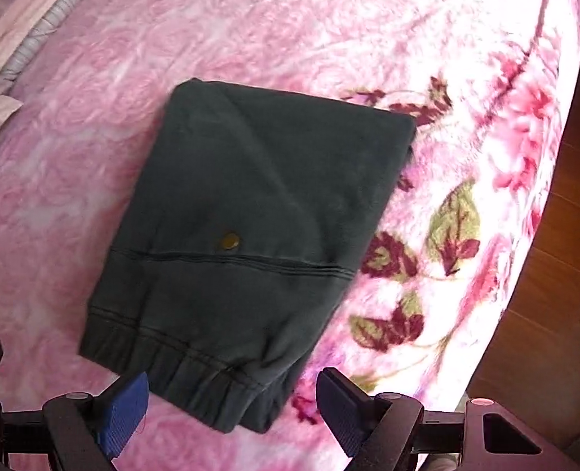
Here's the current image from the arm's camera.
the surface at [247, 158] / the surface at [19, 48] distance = 65.0 centimeters
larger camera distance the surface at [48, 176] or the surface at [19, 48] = the surface at [19, 48]
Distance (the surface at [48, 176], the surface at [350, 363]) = 50.4 centimeters
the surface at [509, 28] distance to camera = 39.4 centimeters
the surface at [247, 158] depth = 36.4 centimeters
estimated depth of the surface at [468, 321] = 31.5 centimeters
